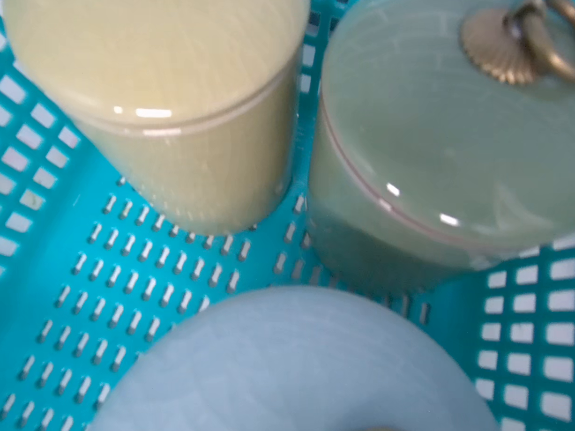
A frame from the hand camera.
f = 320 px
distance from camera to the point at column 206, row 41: 0.081 m
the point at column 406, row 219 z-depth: 0.075 m
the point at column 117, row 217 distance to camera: 0.159 m
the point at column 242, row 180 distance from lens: 0.116 m
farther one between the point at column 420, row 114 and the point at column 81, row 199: The point at column 81, row 199
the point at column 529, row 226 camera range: 0.071 m
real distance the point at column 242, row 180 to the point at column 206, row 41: 0.046 m
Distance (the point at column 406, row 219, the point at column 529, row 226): 0.026 m
